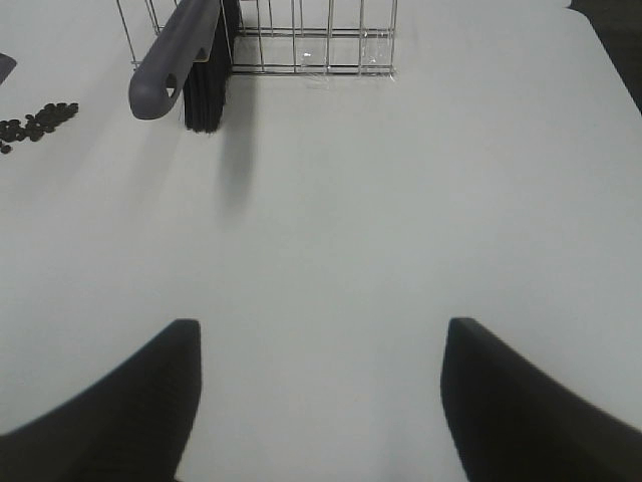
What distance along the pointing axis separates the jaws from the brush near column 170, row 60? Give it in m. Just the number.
0.082
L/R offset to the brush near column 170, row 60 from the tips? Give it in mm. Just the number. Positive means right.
-50
